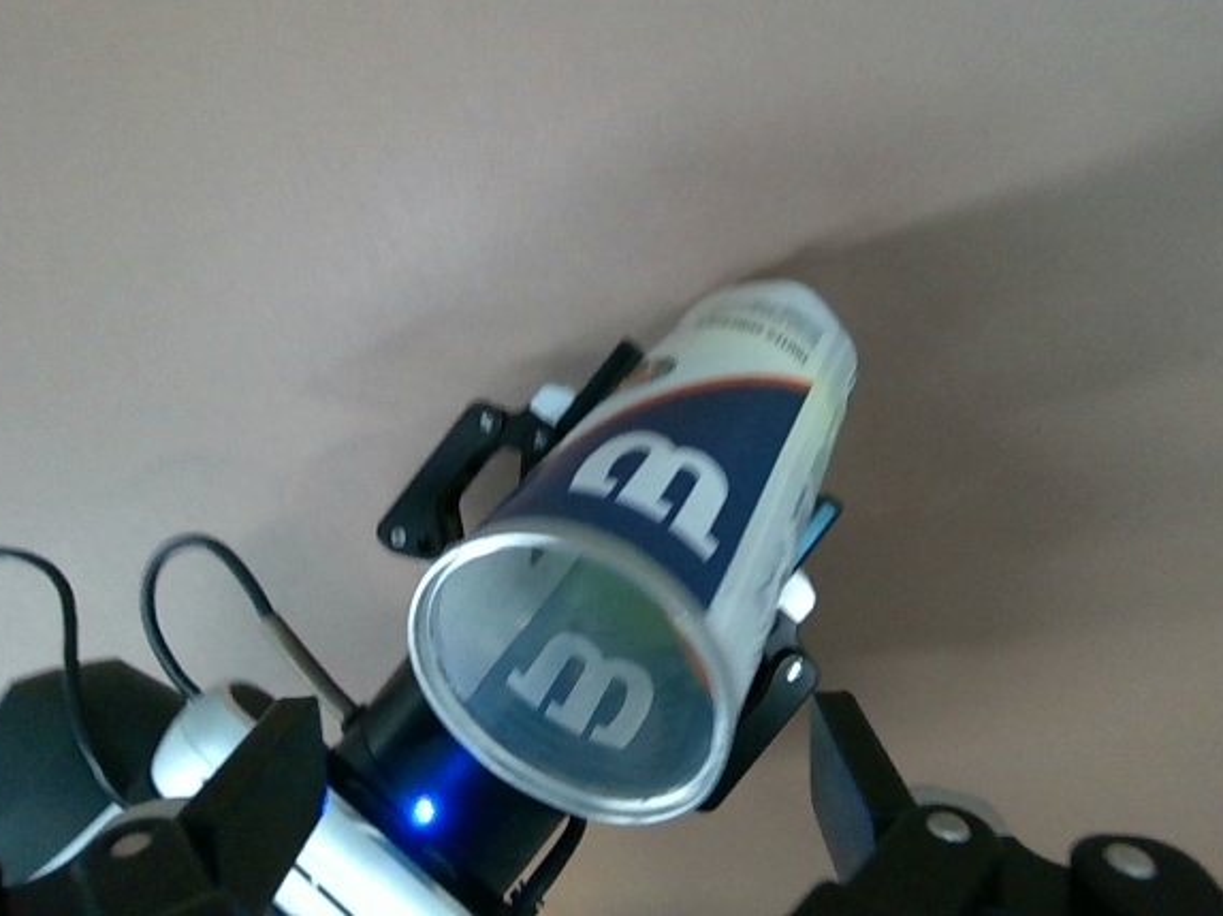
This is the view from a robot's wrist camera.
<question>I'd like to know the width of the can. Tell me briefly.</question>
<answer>6.5 cm wide.</answer>
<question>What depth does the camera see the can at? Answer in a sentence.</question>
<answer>It's roughly 20.8 cm from the lens.</answer>
